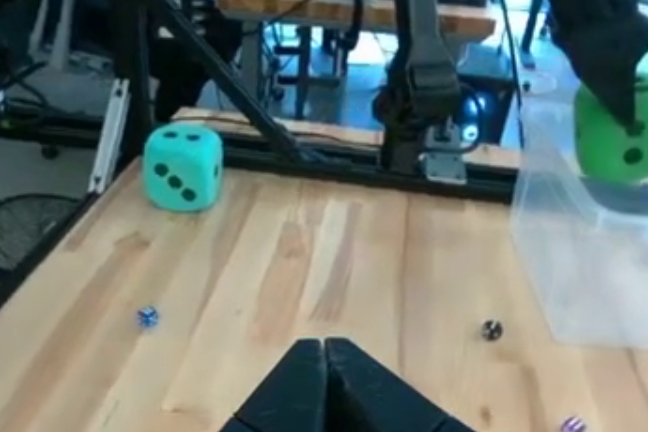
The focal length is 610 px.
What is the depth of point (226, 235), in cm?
69.5
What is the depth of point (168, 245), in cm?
67.5
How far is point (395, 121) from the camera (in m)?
0.754
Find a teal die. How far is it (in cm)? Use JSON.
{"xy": [181, 162], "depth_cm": 69.8}
